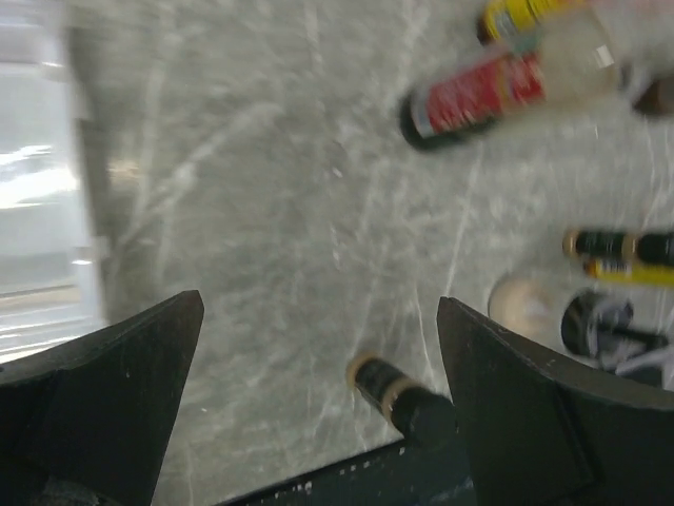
**What's the depth of the black-lidded jar at pixel (422, 413) in this frame in cm? A rough figure will do.**
27

**Would a 10 centimetres advance of the TCP along its approach vector fall short of the red label at pixel (503, 83)? True or false?**
true

**Sideways adjustment for the red label at pixel (503, 83) in cm? A rough figure will do. Positive means right.**
+11

**I need to center on the black-lidded jar at pixel (422, 413). Shift left or right?**
right

